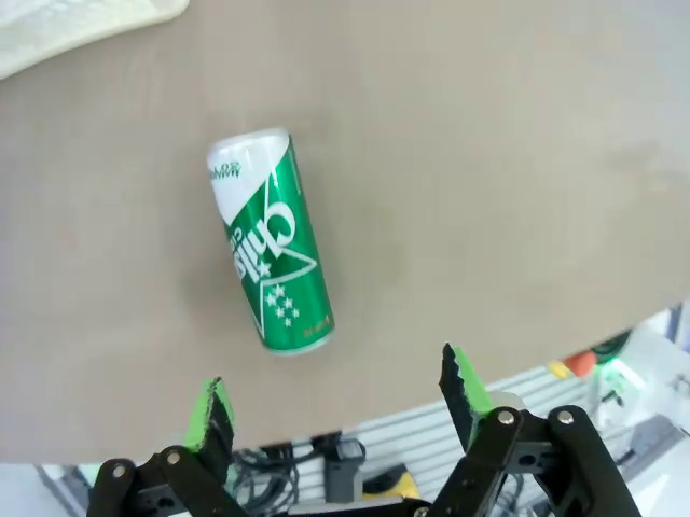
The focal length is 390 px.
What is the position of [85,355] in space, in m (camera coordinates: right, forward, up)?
(-0.210, 0.262, -0.074)

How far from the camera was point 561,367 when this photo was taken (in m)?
0.480

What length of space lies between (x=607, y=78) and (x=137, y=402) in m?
0.519

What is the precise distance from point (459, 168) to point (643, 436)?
3183 mm

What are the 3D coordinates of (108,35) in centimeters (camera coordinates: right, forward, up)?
(-15.9, 19.5, 15.5)

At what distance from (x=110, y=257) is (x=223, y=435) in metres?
0.187

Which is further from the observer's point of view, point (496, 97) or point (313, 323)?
point (496, 97)

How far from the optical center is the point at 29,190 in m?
0.217

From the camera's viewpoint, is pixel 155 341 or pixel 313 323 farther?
pixel 155 341

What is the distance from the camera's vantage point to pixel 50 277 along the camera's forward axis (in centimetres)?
23.9

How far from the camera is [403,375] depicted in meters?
0.323

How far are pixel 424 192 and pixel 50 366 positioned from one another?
1.118 ft

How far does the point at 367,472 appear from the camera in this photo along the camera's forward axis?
0.526 meters

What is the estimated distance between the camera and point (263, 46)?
228mm

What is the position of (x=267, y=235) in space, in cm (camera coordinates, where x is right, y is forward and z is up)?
(-4.3, 21.4, 1.6)

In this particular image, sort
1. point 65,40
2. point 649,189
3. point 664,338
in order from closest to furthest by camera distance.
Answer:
point 65,40 < point 649,189 < point 664,338

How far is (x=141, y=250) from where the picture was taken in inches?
9.85

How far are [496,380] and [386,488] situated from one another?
0.282 m

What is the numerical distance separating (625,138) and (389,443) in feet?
1.617

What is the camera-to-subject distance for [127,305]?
0.849ft

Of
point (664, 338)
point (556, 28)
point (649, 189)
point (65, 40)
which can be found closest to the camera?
point (65, 40)

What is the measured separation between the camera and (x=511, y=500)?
634 mm

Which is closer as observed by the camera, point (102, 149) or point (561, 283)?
point (102, 149)
